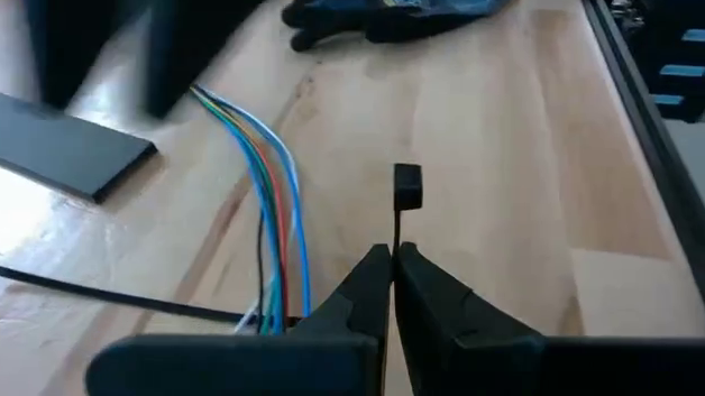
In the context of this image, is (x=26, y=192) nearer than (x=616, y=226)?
No

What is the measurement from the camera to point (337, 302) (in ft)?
0.23

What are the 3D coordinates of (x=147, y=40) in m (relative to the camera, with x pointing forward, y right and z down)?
(0.093, -0.052, -0.040)

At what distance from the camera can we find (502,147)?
9.00 inches

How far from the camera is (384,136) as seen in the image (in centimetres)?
24.1

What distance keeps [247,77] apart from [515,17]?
0.26 m

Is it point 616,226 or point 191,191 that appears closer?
point 616,226

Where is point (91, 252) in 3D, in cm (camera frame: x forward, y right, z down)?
(19.2, -13.9, 2.9)

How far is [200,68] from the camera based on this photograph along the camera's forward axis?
0.10m

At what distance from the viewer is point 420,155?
228mm

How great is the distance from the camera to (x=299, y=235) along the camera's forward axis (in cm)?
19.2

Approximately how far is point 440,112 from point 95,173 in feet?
0.74

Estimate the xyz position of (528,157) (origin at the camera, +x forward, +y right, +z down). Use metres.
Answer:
(0.221, 0.108, -0.025)

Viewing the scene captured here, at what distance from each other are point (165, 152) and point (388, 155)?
5.82 inches

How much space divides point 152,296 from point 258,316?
0.181 feet

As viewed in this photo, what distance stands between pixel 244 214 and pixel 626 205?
209 millimetres

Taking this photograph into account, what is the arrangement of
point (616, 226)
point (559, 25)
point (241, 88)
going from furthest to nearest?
point (559, 25) > point (241, 88) > point (616, 226)

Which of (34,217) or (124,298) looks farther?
(34,217)

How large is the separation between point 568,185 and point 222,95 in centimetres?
24.7

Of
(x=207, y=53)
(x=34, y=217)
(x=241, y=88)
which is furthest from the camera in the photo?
(x=241, y=88)

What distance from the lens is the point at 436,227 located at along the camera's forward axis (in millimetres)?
192

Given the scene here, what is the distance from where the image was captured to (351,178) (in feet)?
0.71

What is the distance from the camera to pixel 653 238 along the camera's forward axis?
0.18m
